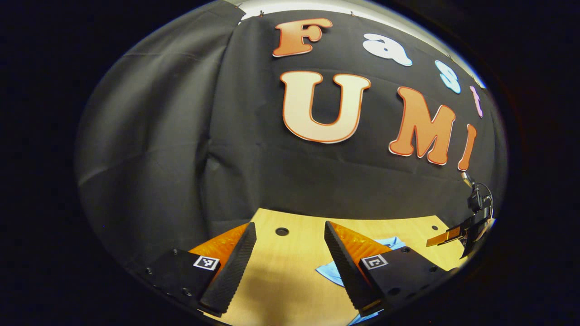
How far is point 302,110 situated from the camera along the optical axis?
0.508m

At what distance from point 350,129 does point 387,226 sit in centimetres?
53.1

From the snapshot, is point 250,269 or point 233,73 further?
point 233,73

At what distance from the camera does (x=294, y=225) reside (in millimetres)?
593

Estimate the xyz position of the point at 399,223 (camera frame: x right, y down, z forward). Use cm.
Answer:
(54.2, 32.1, 51.4)

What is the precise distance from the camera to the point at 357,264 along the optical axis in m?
0.068

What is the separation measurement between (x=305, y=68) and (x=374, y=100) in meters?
0.300

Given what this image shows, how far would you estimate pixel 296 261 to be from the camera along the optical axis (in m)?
0.389

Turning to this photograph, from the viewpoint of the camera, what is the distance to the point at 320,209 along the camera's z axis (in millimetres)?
623

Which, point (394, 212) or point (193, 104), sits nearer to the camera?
point (193, 104)

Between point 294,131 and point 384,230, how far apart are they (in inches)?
24.84

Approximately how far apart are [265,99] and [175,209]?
0.605 meters

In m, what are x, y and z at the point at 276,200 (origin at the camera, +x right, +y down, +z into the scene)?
(-0.064, 0.181, 0.663)

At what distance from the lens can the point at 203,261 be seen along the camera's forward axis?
6.1 cm

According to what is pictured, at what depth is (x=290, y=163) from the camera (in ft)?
1.935

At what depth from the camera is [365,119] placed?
1.460 feet

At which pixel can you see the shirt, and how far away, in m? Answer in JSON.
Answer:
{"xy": [332, 271], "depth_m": 0.321}
